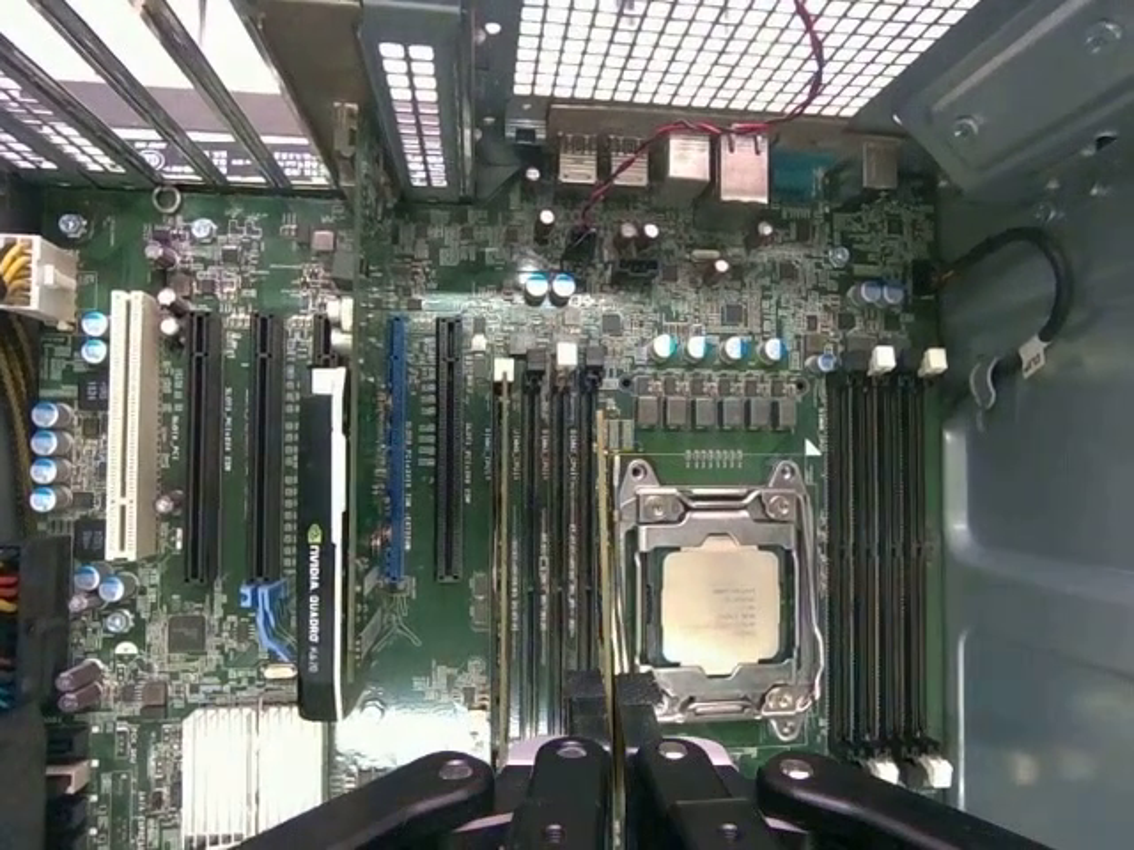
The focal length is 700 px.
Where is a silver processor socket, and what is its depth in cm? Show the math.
Pixel: (718, 604)
Opposite edges: (719, 719), (722, 487)
Size in the image = √((722 - 719)² + (719 - 487)²) = 232 px
Actual size ≈ 8.3 cm
Distance from the camera = focal length × actual size / size in the image = 700 × 8.3 / 232 = 25.0 cm
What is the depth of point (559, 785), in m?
0.104
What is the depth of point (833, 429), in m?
0.260
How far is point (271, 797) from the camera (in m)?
0.226
